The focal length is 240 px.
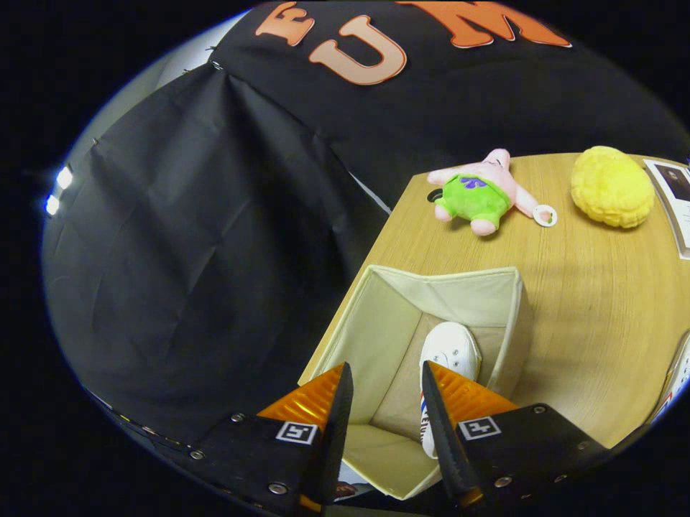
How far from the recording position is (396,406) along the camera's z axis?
30.1 centimetres

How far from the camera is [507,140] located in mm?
489

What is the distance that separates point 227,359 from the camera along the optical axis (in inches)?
31.94

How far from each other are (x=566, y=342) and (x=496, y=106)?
66.0 centimetres

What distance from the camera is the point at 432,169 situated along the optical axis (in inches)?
31.16

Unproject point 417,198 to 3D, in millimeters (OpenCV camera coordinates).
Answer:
(211, -208, 658)

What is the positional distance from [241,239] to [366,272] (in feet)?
2.153

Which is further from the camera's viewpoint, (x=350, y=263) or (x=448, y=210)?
(x=350, y=263)

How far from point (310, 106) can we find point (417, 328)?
0.947 m

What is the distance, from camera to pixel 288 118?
789mm

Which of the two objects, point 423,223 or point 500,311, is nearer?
point 500,311

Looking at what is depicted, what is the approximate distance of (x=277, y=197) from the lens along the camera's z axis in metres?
0.862

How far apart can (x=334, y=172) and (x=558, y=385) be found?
1.050 meters

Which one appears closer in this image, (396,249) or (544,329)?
(544,329)

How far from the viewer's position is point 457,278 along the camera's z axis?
0.217m

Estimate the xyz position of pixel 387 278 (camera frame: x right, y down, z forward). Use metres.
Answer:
(0.057, 0.032, 0.318)

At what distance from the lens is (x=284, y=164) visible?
0.850 m

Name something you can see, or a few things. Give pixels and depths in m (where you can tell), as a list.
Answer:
- cream fabric storage box (471,294): 0.228 m
- yellow knobbly cushion (611,187)
